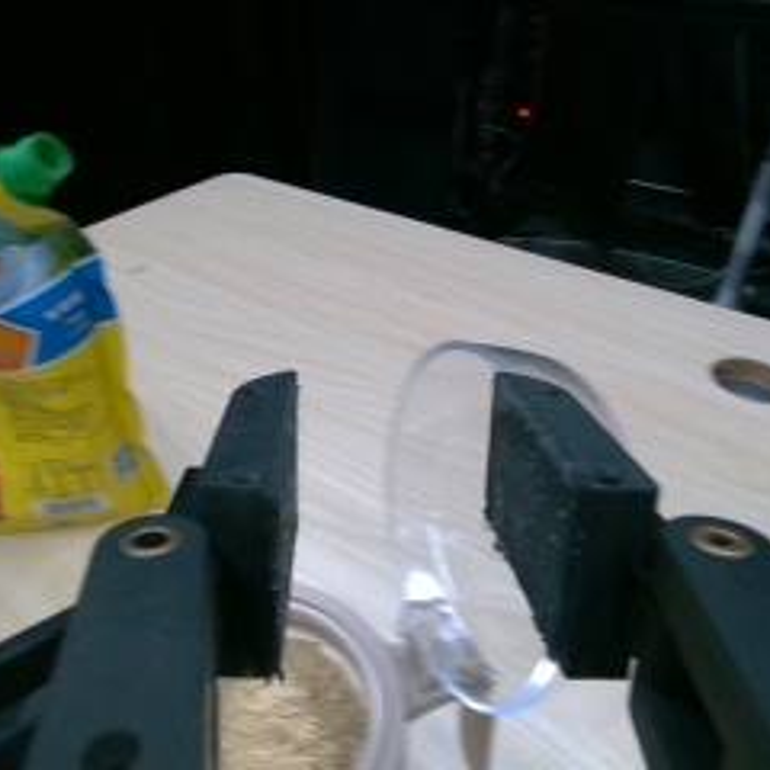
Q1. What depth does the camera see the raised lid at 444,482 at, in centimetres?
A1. about 18.6 cm

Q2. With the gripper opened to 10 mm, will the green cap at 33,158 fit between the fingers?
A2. no

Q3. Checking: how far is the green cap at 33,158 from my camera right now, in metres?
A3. about 0.244 m

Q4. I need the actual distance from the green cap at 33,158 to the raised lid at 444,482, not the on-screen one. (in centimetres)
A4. about 18.1 cm

